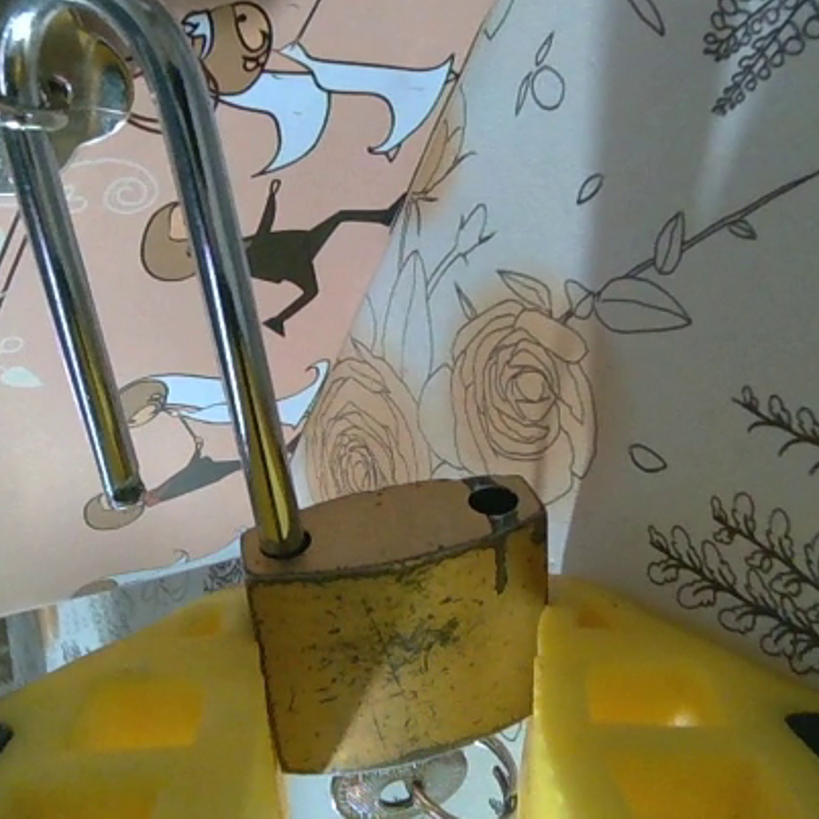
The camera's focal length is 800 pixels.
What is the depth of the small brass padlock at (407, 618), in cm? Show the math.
True size ≈ 2.8 cm
Edges: (385, 490), (431, 753)
Apparent size = sqrt((431 - 385)^2 + (753 - 490)^2) = 267 px
Distance from the camera = focal length * true size / apparent size = 800 * 2.8 / 267 = 8.4 cm
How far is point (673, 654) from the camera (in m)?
0.073
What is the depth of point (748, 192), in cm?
7.3
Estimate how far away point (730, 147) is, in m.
0.074
